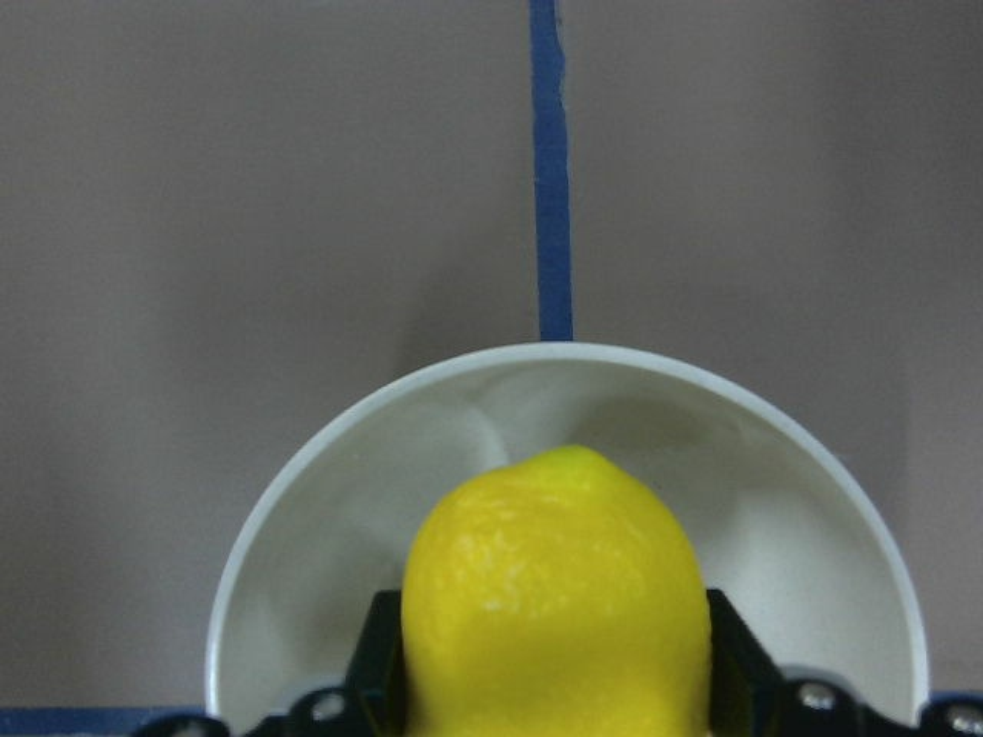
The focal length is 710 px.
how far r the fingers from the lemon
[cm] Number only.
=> 4.0
